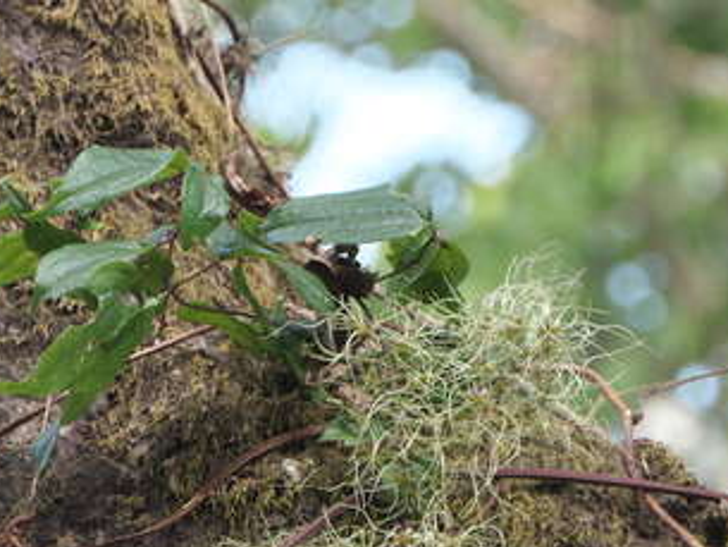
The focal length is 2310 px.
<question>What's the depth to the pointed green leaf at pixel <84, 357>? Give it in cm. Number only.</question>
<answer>78.0</answer>
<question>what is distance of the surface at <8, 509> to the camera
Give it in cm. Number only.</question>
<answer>81.6</answer>
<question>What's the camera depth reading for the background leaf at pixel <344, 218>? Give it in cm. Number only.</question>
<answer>80.5</answer>
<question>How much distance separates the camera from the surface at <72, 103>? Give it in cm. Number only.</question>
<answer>87.7</answer>
